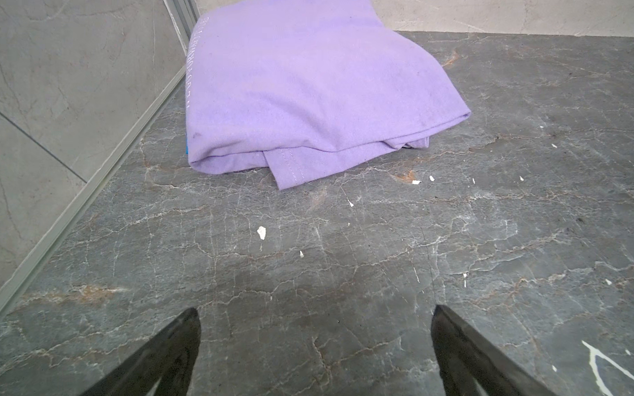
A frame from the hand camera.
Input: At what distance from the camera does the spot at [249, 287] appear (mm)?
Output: 152
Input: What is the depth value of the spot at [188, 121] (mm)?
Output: 180
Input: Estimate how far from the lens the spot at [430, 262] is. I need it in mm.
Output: 156
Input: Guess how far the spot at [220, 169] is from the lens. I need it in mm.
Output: 187
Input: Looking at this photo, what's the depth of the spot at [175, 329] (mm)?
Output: 81
